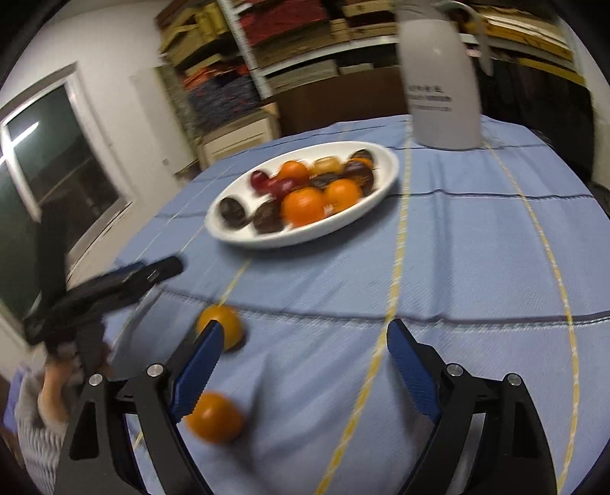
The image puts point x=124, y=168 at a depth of 100.2 centimeters.
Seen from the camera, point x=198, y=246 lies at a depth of 32.2 centimeters.
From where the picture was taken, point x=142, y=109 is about 96.8 centimeters away.
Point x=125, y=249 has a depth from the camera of 45.4 centimeters.
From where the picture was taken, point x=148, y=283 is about 14.4 centimeters away.
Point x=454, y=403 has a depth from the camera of 5.2 centimeters.
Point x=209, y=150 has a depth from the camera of 134.0 centimeters.
